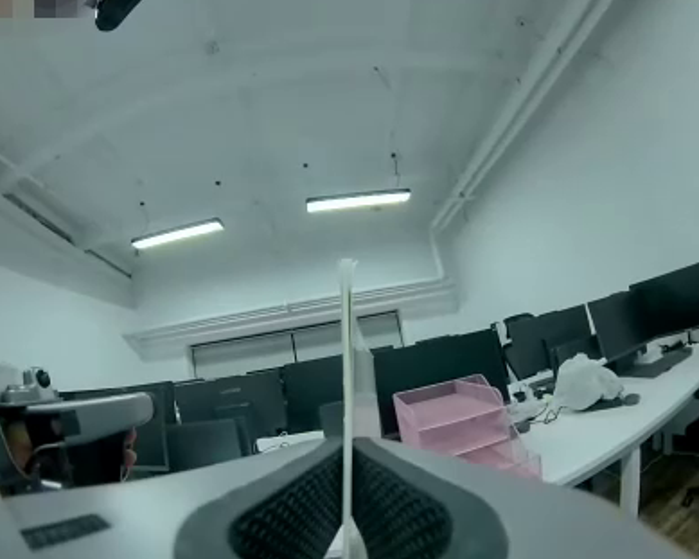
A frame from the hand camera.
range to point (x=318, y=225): 168.7 in
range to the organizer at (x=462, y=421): 22.6 in
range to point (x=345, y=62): 76.7 in
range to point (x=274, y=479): 2.9 in
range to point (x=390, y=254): 167.1 in
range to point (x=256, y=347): 162.1 in
